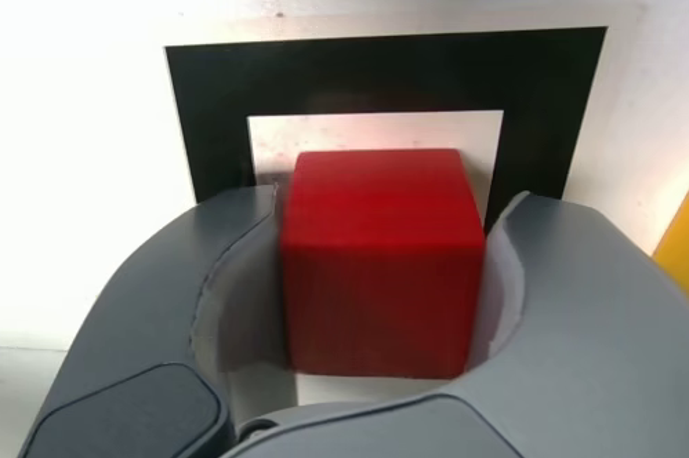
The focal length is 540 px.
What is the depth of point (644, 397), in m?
0.06
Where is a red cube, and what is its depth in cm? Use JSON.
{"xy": [383, 240], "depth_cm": 10.4}
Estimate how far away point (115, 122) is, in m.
0.14
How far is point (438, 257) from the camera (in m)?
0.10
